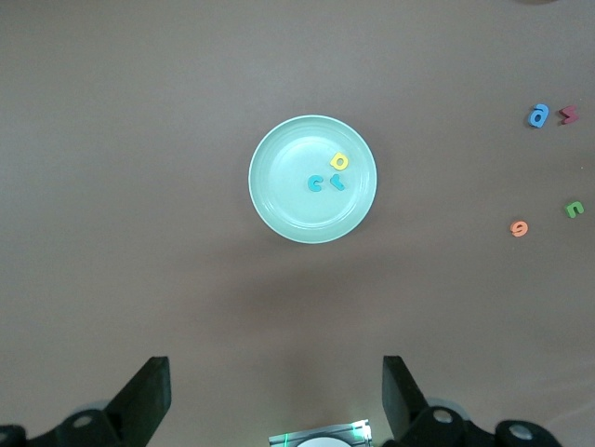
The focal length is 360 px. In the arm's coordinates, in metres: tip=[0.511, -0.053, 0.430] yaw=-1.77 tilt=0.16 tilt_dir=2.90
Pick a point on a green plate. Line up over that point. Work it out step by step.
Green plate: at (288, 186)
Going straight down, the gripper lands at: (295, 200)
Error right in the image ≈ -0.010 m
Error up in the image ≈ 0.021 m
Image right, in the arm's axes = (cos(yaw), sin(yaw)) = (cos(-1.77), sin(-1.77)) = (-0.198, -0.980)
Image up, in the arm's axes = (-sin(yaw), cos(yaw)) = (0.980, -0.198)
Move = error right × image right + error up × image up = -0.010 × (-0.198, -0.980) + 0.021 × (0.980, -0.198) = (0.023, 0.006) m
Target = tip + move = (0.511, -0.053) + (0.023, 0.006) = (0.534, -0.047) m
Distance to move = √(0.023² + 0.006²) = 0.024 m
Lined up before the move (within 0.02 m)? 0.024 ≥ 0.02, so no
